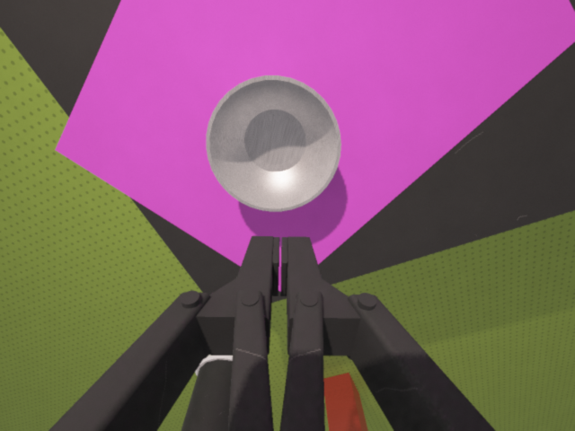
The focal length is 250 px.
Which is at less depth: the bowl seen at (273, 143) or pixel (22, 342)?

bowl seen at (273, 143)

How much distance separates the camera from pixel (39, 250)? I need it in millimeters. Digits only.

1287

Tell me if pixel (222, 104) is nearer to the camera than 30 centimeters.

Yep.

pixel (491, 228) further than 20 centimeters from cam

Yep.

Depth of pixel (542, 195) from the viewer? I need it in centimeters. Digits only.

28.9

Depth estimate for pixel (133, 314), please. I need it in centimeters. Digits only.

150.8

